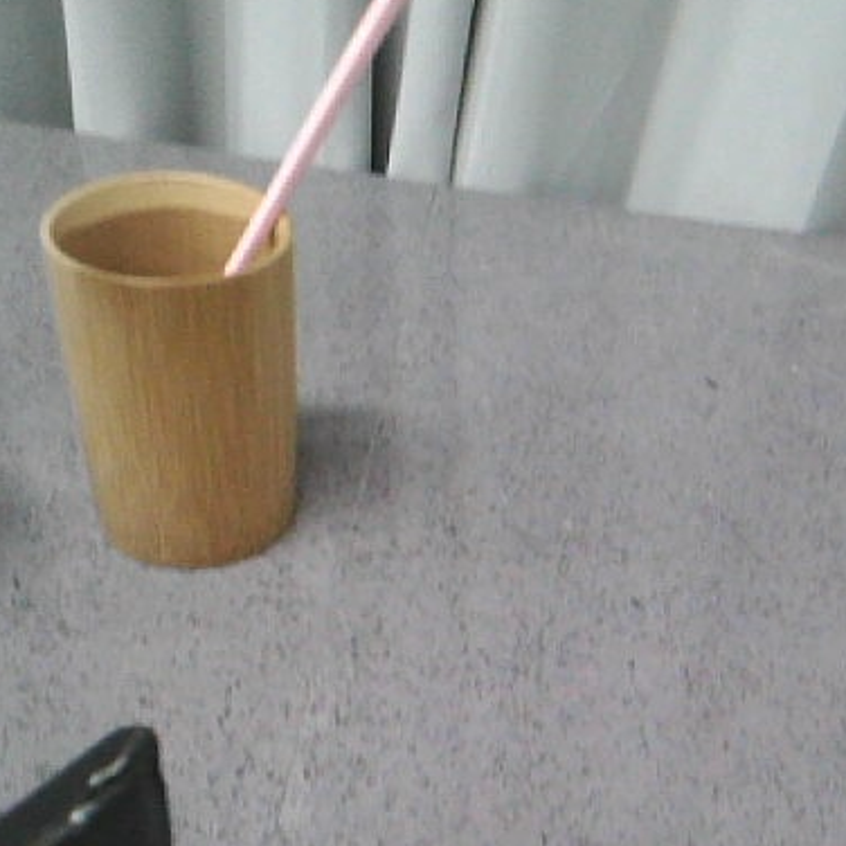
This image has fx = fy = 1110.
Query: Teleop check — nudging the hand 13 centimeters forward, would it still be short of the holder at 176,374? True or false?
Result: True
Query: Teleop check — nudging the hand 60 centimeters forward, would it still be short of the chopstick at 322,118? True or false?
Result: False
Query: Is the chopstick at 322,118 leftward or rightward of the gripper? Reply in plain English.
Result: To bring the tool in line with the chopstick at 322,118, nudge it left.
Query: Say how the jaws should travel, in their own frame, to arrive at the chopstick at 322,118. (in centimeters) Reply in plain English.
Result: In the end effector's own frame, reaching the chopstick at 322,118 takes a move of 7.5 centimeters to the left, 5.9 centimeters up and 30.7 centimeters forward.
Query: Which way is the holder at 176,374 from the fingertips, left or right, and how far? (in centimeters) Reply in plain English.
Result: Measured sideways from the fingers, the position of the holder at 176,374 is 12.2 centimeters to the left.
